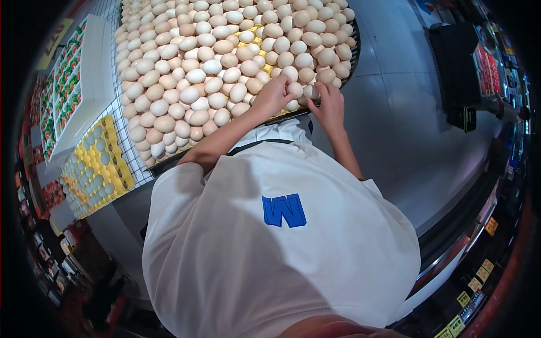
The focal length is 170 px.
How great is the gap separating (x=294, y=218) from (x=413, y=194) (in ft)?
8.406

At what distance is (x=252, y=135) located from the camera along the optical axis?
1.337ft

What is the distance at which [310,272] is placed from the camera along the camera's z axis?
152mm

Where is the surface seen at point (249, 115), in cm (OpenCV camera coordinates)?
(-6.2, -12.3, 35.3)

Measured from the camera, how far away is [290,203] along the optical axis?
0.219 meters

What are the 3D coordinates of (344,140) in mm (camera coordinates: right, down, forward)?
(159, -78, 393)

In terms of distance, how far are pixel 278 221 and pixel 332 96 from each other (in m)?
0.325

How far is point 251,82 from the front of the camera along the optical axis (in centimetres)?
40.3

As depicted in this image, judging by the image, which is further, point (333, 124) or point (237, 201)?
point (333, 124)

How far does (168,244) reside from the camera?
0.170 meters

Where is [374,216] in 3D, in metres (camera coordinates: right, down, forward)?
(0.124, 0.057, 0.194)

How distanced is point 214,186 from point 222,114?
0.247 metres

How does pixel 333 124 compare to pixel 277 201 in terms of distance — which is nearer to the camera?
pixel 277 201

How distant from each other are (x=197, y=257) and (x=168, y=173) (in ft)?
0.679

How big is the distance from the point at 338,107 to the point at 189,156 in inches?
13.78

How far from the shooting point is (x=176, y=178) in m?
0.269

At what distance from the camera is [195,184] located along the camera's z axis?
0.273m

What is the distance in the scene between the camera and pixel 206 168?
325mm

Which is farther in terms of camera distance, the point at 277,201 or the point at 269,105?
the point at 269,105

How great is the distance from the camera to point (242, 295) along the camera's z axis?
0.440 ft

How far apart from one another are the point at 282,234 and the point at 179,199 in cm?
16.8
